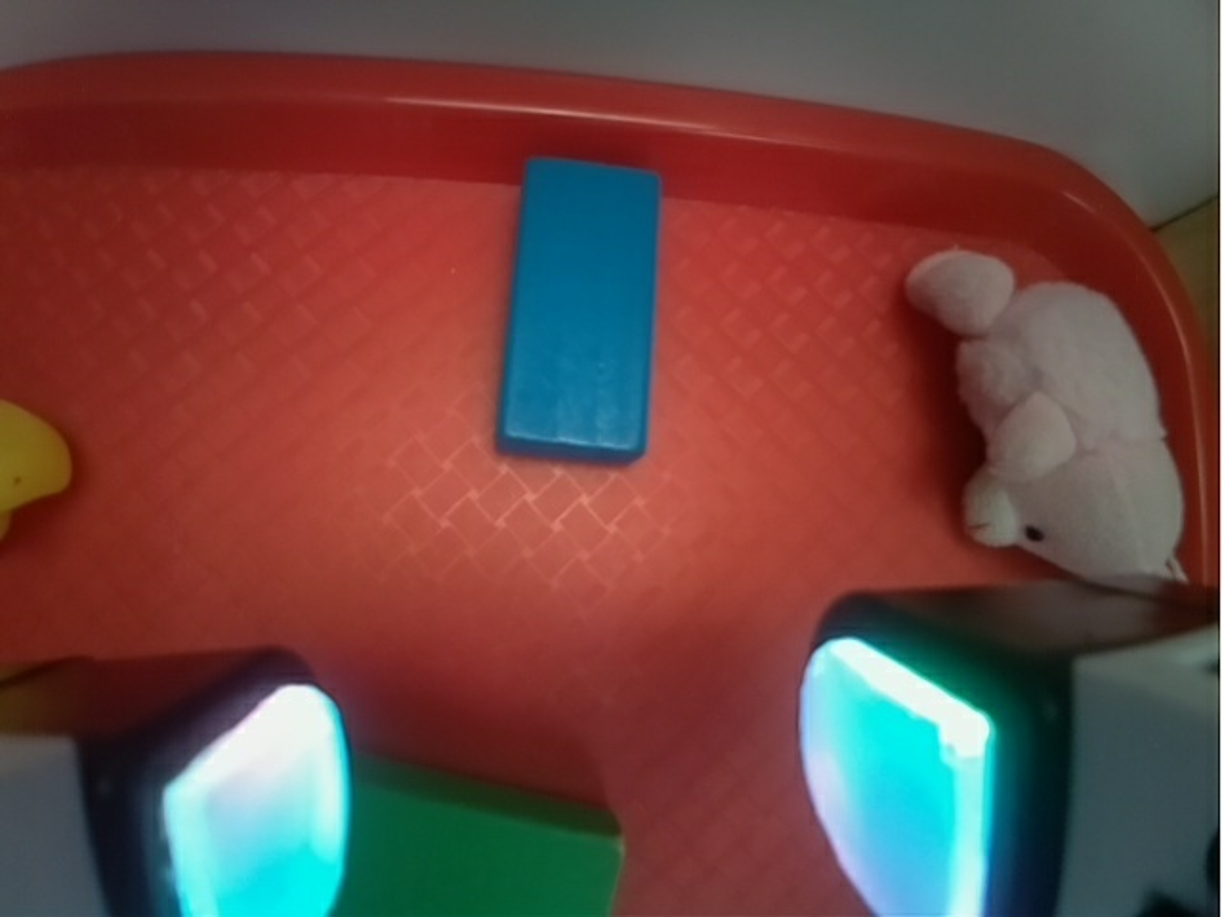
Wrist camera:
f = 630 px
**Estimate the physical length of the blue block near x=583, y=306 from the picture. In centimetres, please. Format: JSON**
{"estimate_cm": 6.4}

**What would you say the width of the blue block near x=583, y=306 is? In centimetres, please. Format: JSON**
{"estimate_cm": 3.0}

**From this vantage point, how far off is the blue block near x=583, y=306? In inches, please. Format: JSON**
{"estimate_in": 5.0}

